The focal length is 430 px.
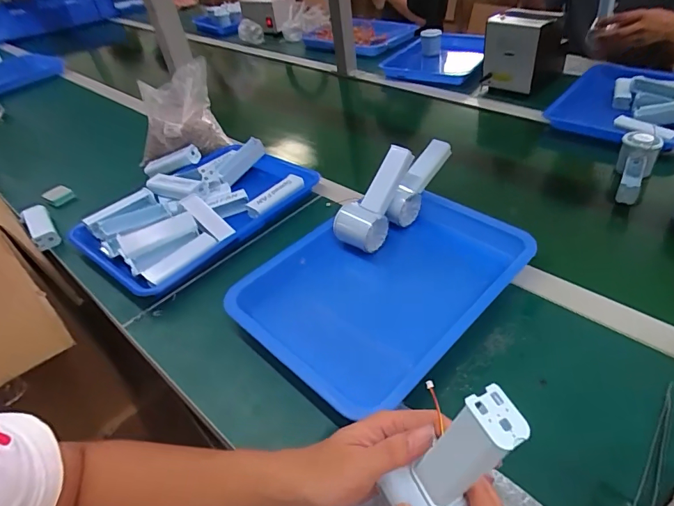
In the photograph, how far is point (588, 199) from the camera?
75.7 centimetres

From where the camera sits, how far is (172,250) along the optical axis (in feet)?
2.09

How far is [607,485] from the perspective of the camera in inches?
13.41

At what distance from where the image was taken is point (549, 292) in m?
0.50

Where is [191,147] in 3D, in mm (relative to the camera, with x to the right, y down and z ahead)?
(-264, -195, 831)

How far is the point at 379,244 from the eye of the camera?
59.5cm

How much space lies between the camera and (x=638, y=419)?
0.37 metres

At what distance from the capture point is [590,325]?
18.03 inches

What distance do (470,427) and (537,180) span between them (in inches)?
30.41

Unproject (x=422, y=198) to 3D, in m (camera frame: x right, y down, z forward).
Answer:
(0.125, -0.079, 0.622)

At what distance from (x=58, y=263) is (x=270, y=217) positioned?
339mm

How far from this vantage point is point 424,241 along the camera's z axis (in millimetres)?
615

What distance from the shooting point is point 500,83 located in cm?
93.3

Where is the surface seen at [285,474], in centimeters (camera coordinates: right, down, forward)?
(-3.6, 16.3, 32.5)

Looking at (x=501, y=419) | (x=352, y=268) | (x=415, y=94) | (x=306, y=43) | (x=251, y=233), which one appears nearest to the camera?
(x=501, y=419)

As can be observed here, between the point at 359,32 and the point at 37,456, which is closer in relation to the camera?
the point at 37,456

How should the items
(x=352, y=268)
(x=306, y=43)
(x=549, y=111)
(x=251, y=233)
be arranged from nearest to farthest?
1. (x=352, y=268)
2. (x=251, y=233)
3. (x=549, y=111)
4. (x=306, y=43)

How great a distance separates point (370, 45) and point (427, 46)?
0.19m

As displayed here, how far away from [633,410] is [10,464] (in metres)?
0.50

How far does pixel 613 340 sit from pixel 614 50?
2.799ft

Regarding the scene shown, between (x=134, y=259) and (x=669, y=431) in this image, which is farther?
(x=134, y=259)

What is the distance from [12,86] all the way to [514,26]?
5.696ft

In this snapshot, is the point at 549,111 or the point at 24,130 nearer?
the point at 549,111
